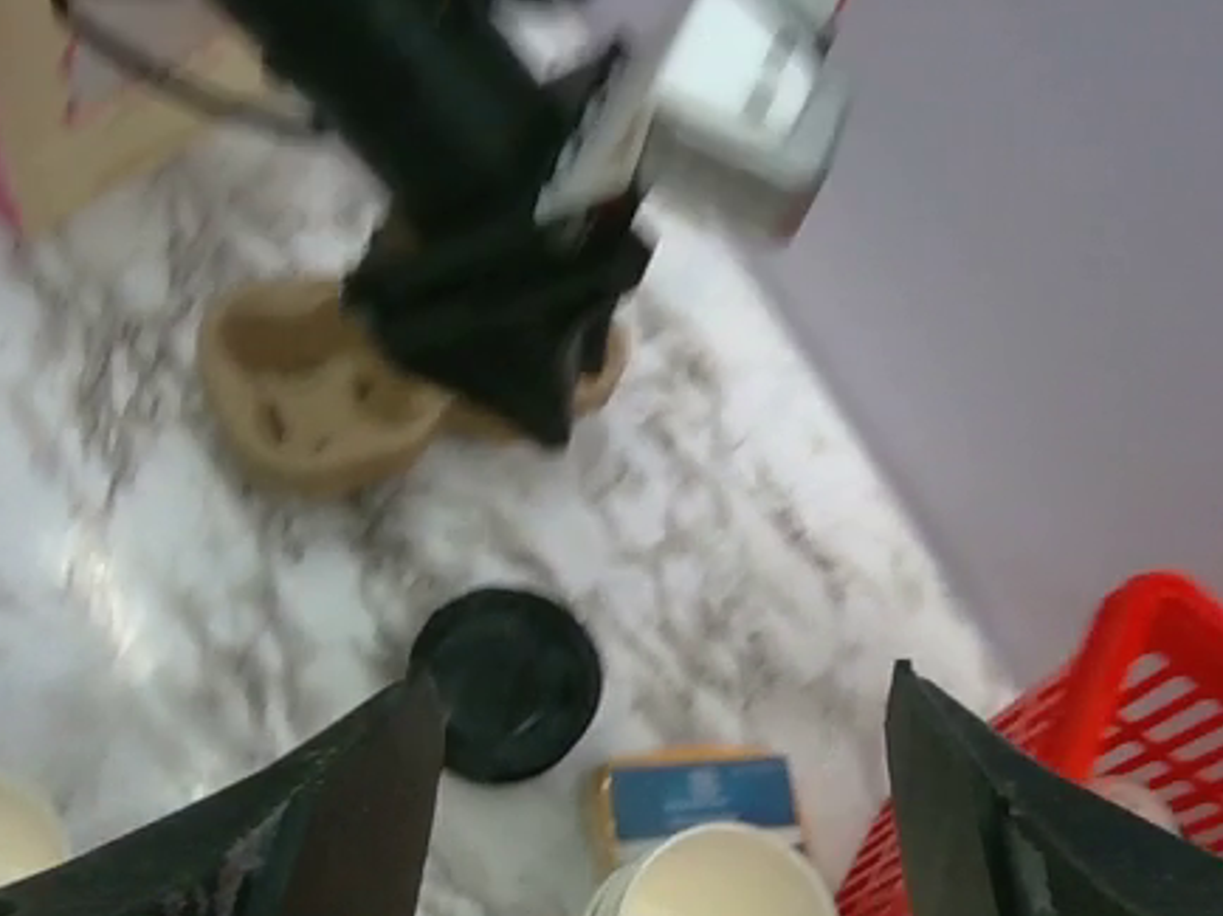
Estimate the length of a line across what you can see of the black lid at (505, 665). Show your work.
Real size ~ 9.4 cm
Edges: (478, 593), (545, 770)
Size in the image = sqrt((545 - 478)**2 + (770 - 593)**2) = 189 px
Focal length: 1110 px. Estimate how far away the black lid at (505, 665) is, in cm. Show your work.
Depth = focal length * real size / size in the image = 1110 * 9.4 / 189 = 55.2 cm
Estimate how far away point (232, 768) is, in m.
0.515
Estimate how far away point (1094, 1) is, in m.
0.506
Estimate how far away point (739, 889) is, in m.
0.456
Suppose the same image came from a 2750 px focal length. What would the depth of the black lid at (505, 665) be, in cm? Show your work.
Depth = focal length * real size / size in the image = 2750 * 9.4 / 189 = 136.8 cm
